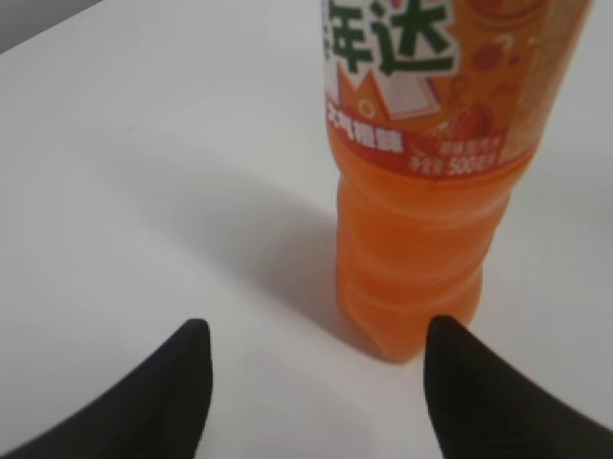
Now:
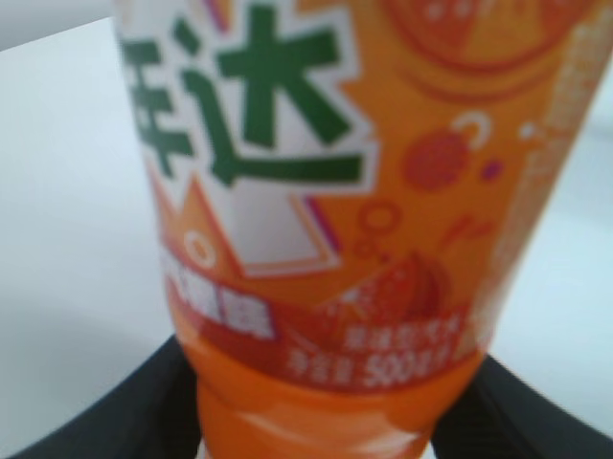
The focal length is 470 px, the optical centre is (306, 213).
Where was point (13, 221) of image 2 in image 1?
[280, 82]
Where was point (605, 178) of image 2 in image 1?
out of view
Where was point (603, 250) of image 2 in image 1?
out of view
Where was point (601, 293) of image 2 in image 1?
out of view
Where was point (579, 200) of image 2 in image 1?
out of view
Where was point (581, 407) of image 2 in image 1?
out of view
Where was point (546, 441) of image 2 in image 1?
on the gripper
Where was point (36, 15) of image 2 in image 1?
out of view
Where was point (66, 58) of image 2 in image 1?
out of view
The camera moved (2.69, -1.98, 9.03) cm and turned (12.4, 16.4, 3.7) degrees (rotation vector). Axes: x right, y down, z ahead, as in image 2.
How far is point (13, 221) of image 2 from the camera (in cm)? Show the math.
In image 1: (280, 82)
Lens distortion: small
With the camera's turn undone = (280, 82) rotated by (-12.4, -16.4, -3.7) degrees = (137, 189)
Parallax in x = 137 - 13 = 124 px
Pixels from centre = 137 - 306 = -169 px
Depth = (focal length * move right - pixels from centre * move ahead) / parallax = (470 * 2.69 - (-169) * 9.03) / 124 = (1264.3 - (-1526.07)) / 124 = 2790.37 / 124 = 22.5 cm
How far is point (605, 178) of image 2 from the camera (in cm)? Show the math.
In image 1: out of view, so can't triangulate
Depth by eye ~ 29.0 cm
